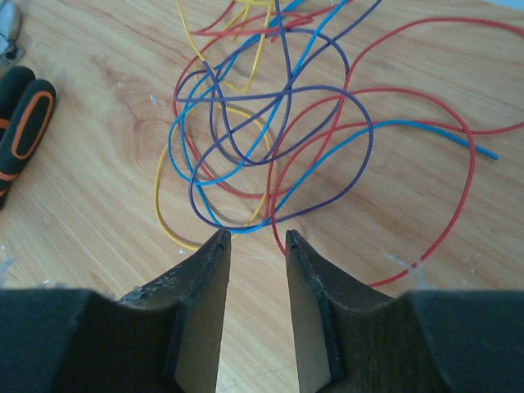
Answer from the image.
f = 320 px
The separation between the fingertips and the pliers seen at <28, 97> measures 23.0 centimeters.
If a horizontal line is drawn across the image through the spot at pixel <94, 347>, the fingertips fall above it.
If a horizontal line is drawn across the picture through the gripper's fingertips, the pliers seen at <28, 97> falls above it.
